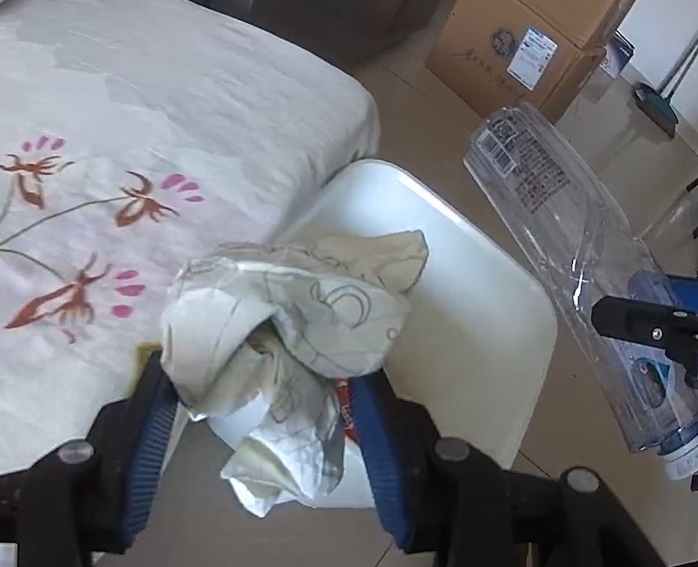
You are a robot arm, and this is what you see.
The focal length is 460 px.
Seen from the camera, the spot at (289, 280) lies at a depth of 10.8 cm.
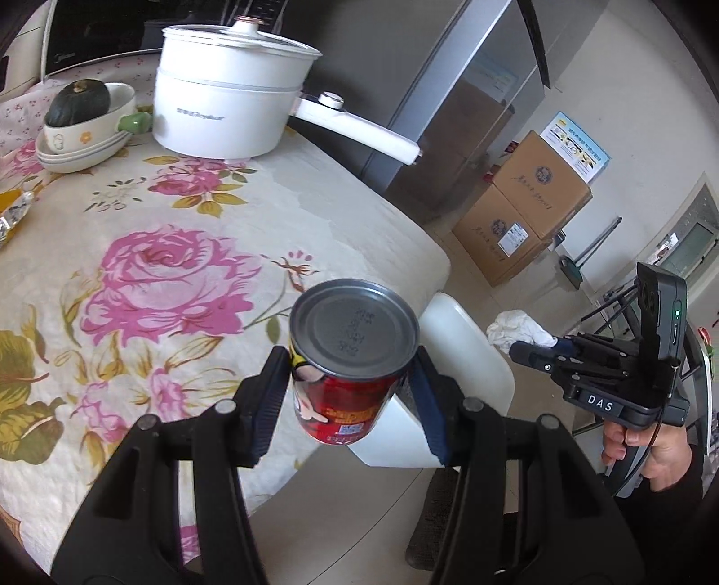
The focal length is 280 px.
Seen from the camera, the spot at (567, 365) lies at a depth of 14.9 cm.
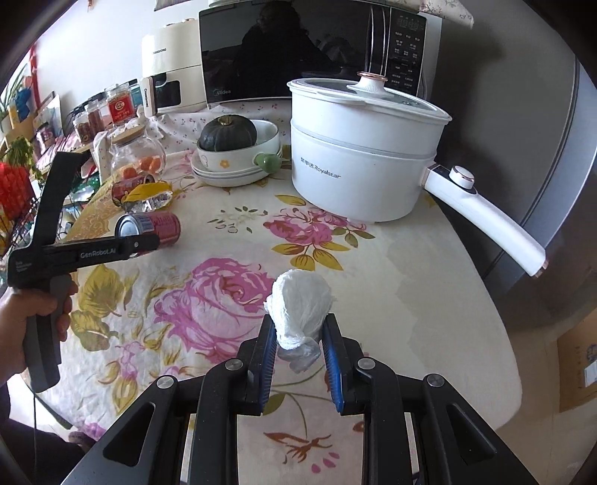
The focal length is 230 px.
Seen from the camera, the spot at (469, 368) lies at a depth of 18.1 cm.
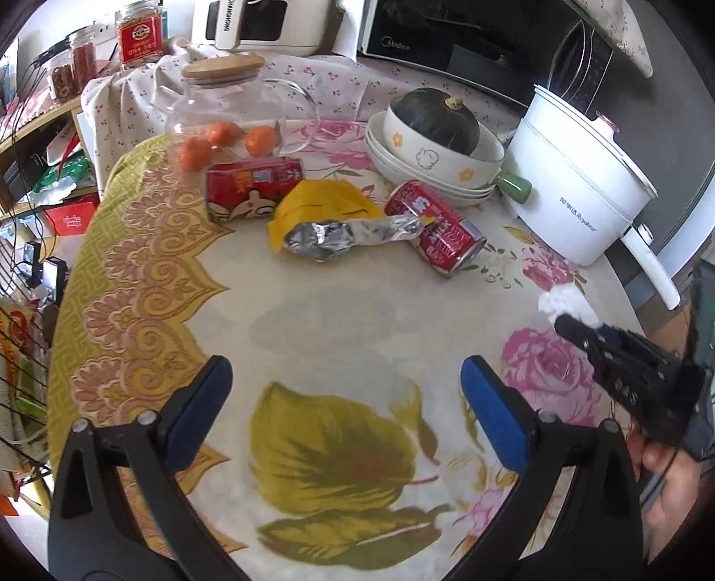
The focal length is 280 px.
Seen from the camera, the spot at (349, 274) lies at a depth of 21.8 cm.
